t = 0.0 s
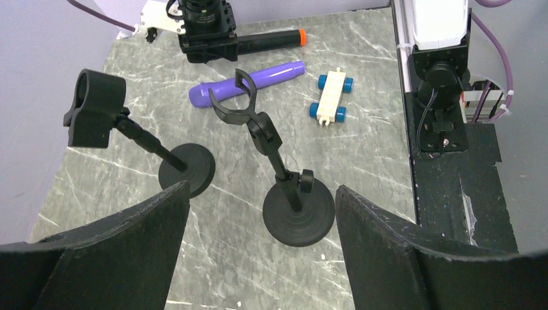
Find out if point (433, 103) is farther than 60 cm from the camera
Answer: No.
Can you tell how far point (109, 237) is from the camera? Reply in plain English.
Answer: From the viewpoint of this photo, point (109, 237) is 7.7 cm away.
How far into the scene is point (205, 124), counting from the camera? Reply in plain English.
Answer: In camera coordinates, point (205, 124) has a depth of 56.5 cm.
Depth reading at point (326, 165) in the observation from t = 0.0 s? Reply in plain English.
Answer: From where the picture was taken, point (326, 165) in the observation from t = 0.0 s is about 47.4 cm away.
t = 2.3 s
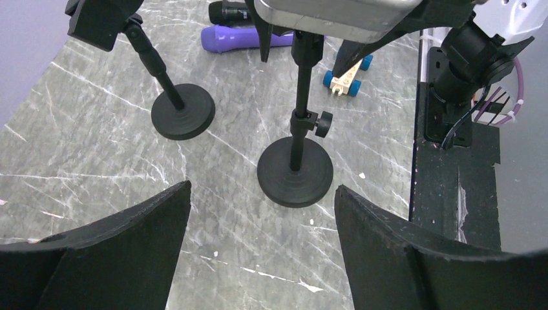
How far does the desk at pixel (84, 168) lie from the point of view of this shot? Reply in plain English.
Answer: The distance from the camera to the desk at pixel (84, 168) is 45.7 cm.
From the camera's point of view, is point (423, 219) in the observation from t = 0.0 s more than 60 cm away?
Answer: No.
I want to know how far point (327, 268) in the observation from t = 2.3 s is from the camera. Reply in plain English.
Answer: The estimated depth of point (327, 268) in the observation from t = 2.3 s from the camera is 37.6 cm.
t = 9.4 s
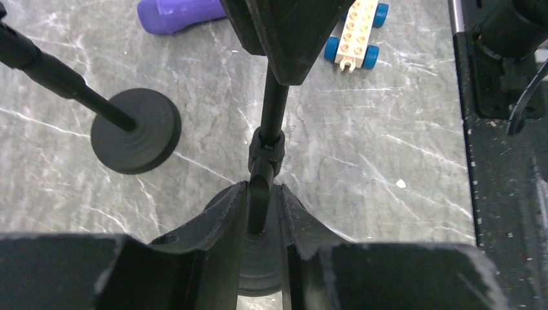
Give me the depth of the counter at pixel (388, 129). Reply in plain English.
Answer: Judging by eye, the counter at pixel (388, 129) is 32.6 cm from the camera.
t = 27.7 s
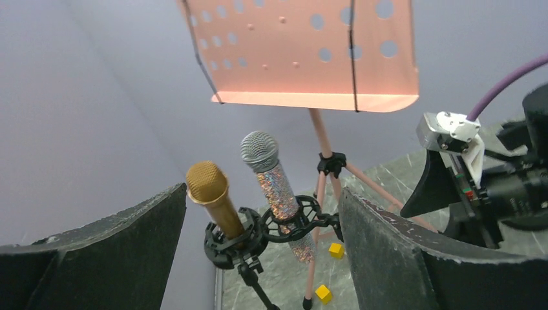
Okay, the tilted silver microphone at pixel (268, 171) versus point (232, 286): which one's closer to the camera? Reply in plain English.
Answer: Of point (232, 286) and the tilted silver microphone at pixel (268, 171), the one nearer the lens is the tilted silver microphone at pixel (268, 171).
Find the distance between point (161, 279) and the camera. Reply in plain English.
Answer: Judging by eye, point (161, 279) is 11.6 cm from the camera.
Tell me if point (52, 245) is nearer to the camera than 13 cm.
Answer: Yes.
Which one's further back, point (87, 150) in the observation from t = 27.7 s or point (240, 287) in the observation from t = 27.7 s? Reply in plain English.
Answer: Between point (87, 150) in the observation from t = 27.7 s and point (240, 287) in the observation from t = 27.7 s, the greater distance from the camera belongs to point (240, 287) in the observation from t = 27.7 s.
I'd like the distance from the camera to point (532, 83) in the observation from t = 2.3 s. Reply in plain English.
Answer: The camera sees point (532, 83) in the observation from t = 2.3 s at a depth of 47.8 cm.
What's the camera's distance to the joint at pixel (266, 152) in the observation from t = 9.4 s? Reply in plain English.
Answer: The distance from the camera to the joint at pixel (266, 152) in the observation from t = 9.4 s comes out to 15.7 cm.
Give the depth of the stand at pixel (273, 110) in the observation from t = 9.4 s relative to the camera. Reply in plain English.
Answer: The stand at pixel (273, 110) in the observation from t = 9.4 s appears at a camera distance of 14.2 cm.
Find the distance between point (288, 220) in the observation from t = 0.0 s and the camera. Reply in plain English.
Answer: Point (288, 220) in the observation from t = 0.0 s has a depth from the camera of 43.2 cm.
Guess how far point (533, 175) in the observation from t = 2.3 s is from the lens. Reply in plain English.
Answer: Relative to the camera, point (533, 175) in the observation from t = 2.3 s sits at a depth of 41.1 cm.
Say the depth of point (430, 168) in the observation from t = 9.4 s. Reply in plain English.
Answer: From the lens, point (430, 168) in the observation from t = 9.4 s is about 31.0 cm away.
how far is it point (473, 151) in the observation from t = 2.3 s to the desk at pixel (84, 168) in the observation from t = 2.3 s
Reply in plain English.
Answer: A string stretched from point (473, 151) in the observation from t = 2.3 s to the desk at pixel (84, 168) in the observation from t = 2.3 s would measure 62.6 cm.
